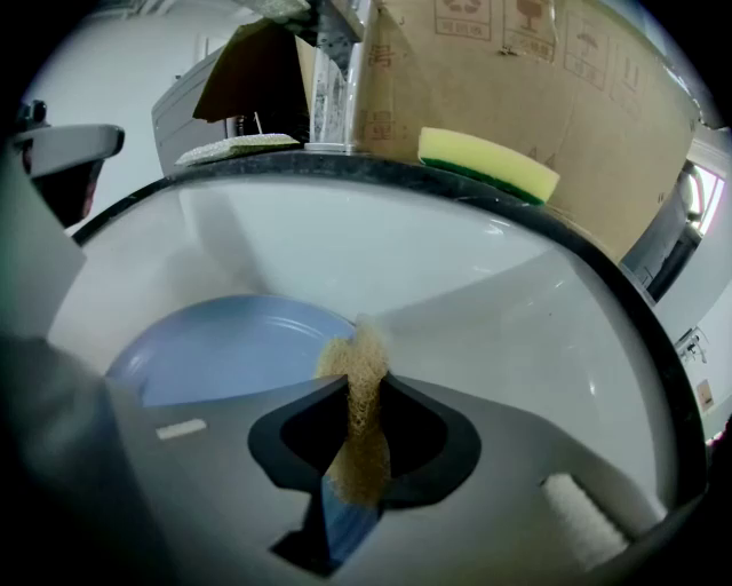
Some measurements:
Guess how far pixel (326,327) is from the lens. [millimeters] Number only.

163

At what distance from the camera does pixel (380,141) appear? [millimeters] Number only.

157

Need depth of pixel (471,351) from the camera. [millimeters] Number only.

127

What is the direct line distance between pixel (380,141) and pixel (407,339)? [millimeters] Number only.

213

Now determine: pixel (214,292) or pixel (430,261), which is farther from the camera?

pixel (214,292)

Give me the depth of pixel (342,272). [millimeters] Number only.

143

